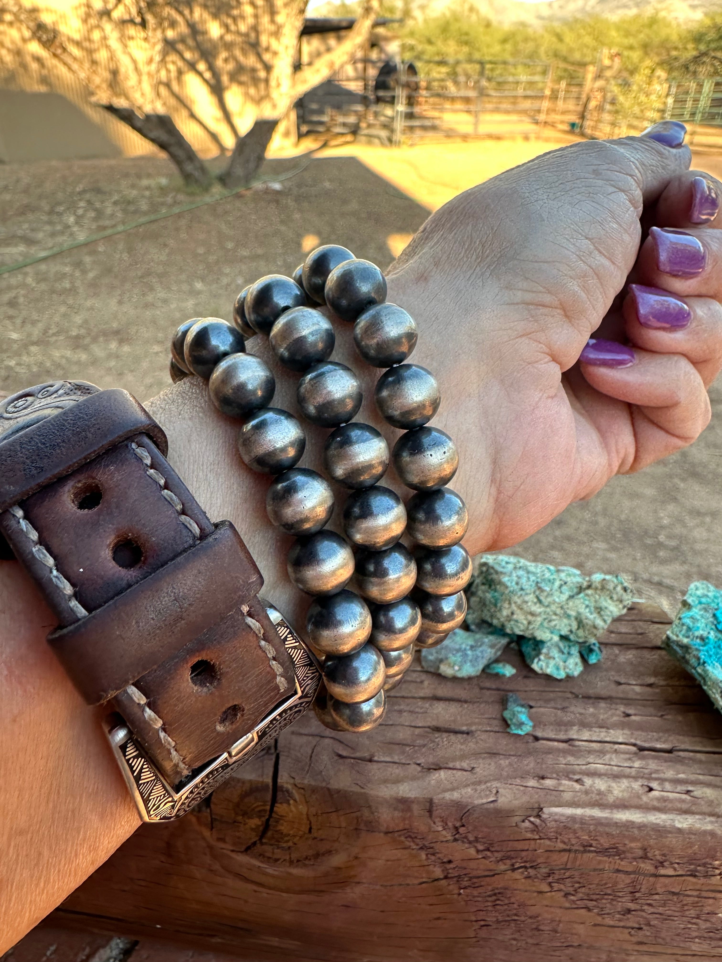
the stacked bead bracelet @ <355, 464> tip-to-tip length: 0.071 metres
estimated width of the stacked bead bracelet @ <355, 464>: 0.030 metres
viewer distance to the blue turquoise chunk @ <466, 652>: 0.176 metres
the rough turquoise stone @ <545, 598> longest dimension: 0.035 metres
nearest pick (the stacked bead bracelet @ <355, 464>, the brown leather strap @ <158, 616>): The brown leather strap
